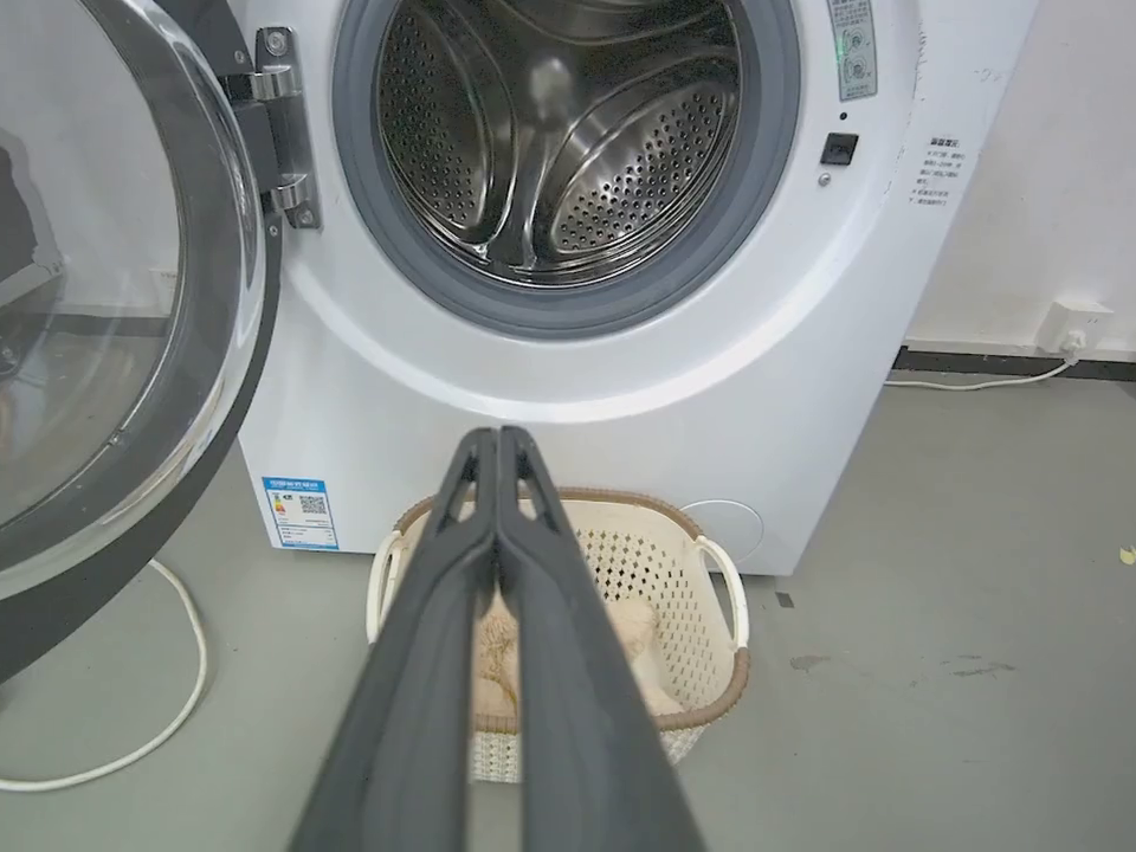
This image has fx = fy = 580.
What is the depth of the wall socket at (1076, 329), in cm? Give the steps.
Actual size ≈ 10.9 cm
Edges: (1045, 317), (1101, 340)
Size in the image = sqrt((1101 - 1045)^2 + (340 - 317)^2) = 61 px
Depth = focal length * actual size / size in the image = 580 * 10.9 / 61 = 103.6 cm
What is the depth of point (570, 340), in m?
0.525
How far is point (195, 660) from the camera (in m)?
0.594
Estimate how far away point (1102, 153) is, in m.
0.866
